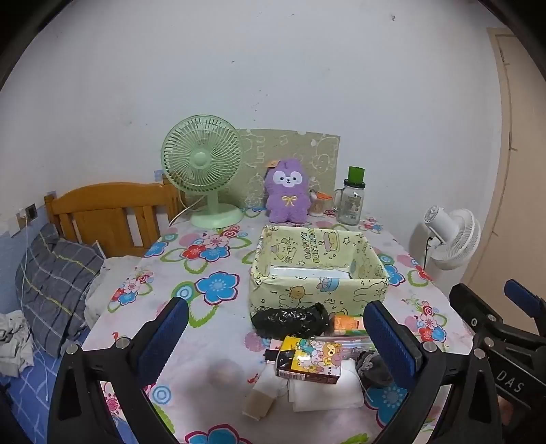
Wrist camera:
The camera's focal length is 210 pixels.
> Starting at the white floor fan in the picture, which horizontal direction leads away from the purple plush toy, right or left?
Right
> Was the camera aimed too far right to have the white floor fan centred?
No
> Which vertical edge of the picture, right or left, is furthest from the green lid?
Left
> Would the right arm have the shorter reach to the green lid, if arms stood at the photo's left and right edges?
Yes
